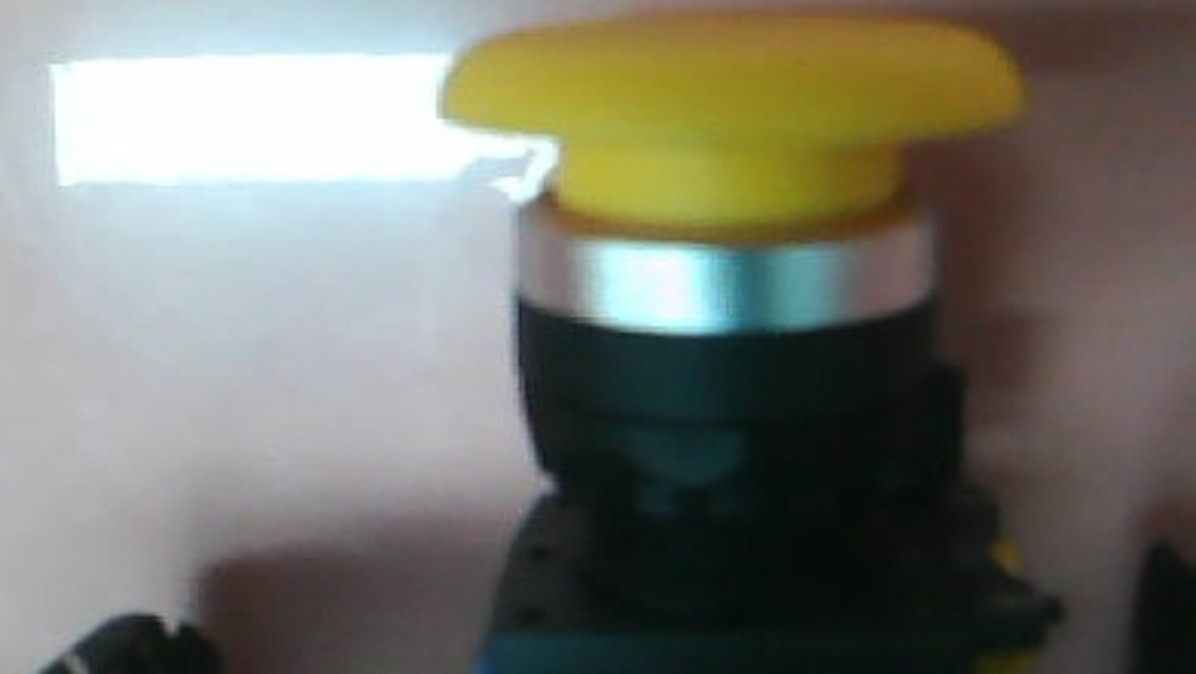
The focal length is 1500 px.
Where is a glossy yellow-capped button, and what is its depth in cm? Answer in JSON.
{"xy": [688, 117], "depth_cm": 9.2}
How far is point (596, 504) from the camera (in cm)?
10.2
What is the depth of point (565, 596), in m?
0.10
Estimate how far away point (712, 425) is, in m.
0.10
